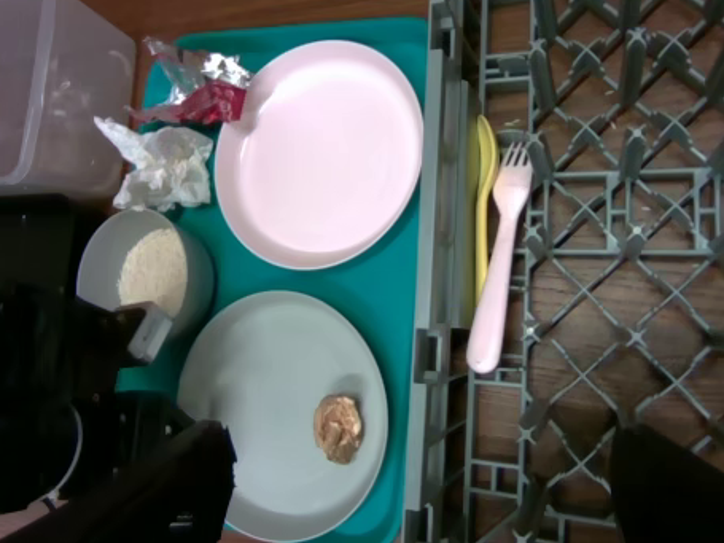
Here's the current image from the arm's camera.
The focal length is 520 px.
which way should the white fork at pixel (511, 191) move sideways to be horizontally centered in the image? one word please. Left
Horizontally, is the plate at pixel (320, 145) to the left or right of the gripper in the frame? Left
